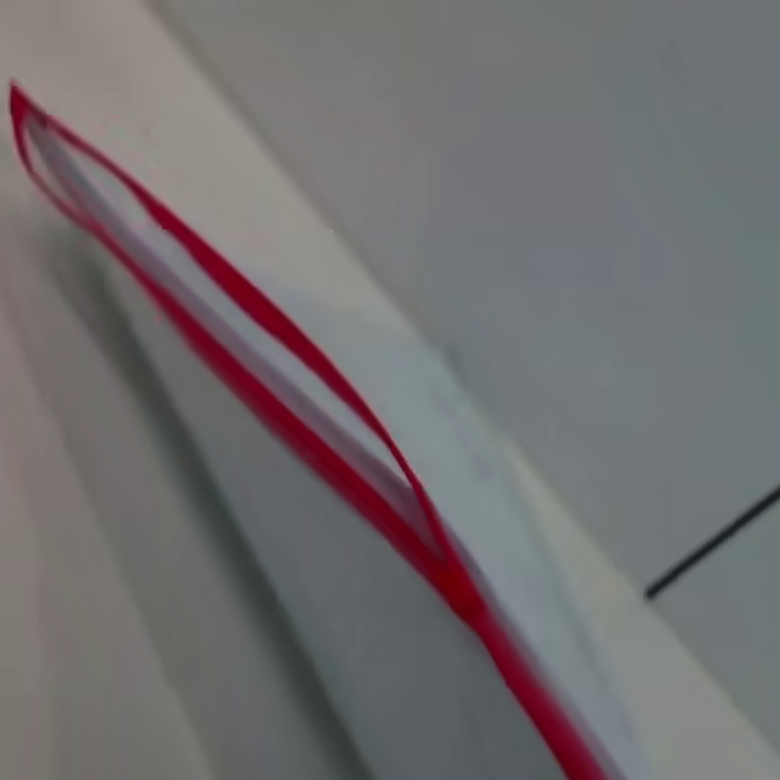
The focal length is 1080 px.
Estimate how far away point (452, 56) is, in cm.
46.1
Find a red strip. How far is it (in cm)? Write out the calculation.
Position in the image: (445, 572)
Edge pixels: (42, 109), (576, 728)
Size in pixels = √((576 − 42)² + (728 − 109)²) = 818 px
Real size ≈ 29.3 cm
Depth = focal length × real size / size in pixels = 1080 × 29.3 / 818 = 38.7 cm
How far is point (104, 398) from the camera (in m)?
0.322
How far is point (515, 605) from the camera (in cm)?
38.7
